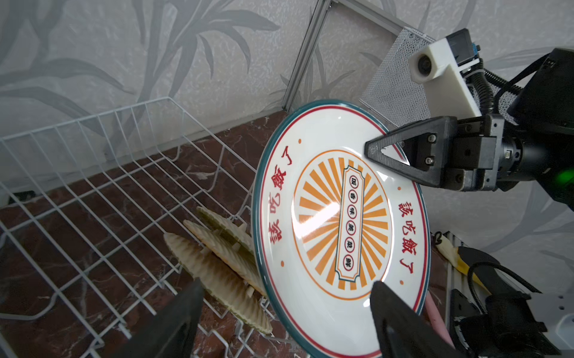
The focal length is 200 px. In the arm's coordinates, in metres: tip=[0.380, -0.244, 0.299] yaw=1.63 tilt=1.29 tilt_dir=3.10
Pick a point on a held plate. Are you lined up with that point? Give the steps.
Held plate: pixel (338, 217)
Where the gripper would land if lowered vertically: (269, 311)
Gap right in the image ~ 0.059 m
Gap up in the image ~ 0.074 m
Image right, in the arm's axes = (cos(yaw), sin(yaw)) = (cos(1.63), sin(1.63)) = (-0.059, 0.998)
Image up, in the arm's axes = (-sin(yaw), cos(yaw)) = (-0.998, -0.059)
Move = gap right * image right + gap up * image up = 0.059 * (-0.059, 0.998) + 0.074 * (-0.998, -0.059) = (-0.077, 0.055) m
Goal = tip + move = (0.380, -0.244) + (-0.077, 0.055) = (0.303, -0.189) m
Length of the move = sqrt((-0.077)**2 + 0.055**2) = 0.095 m
Lined up (within 0.02 m)? 0.095 >= 0.02, so no
